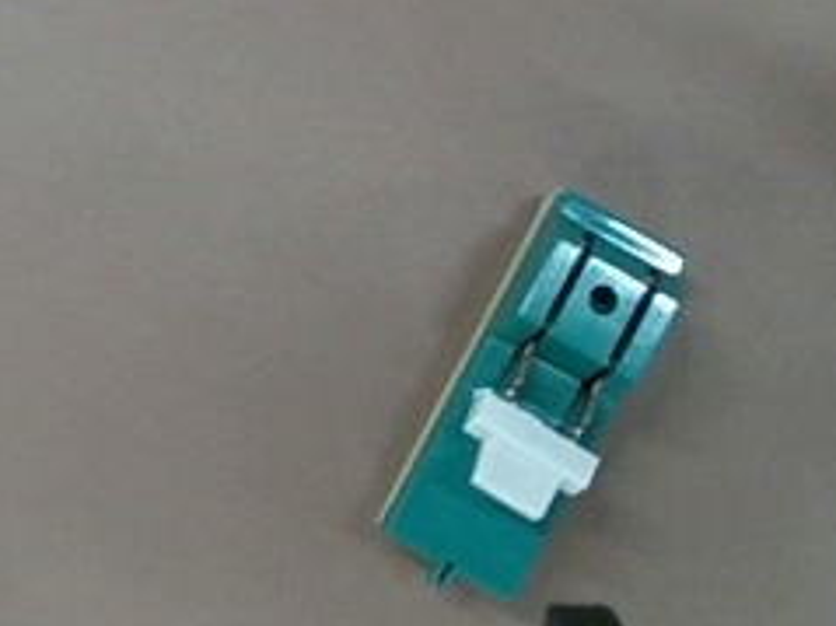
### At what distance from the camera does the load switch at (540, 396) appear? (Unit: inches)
Around 15.9 inches.

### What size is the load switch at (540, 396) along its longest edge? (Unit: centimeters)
Around 12.3 centimeters.

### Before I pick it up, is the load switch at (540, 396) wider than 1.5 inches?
Yes.

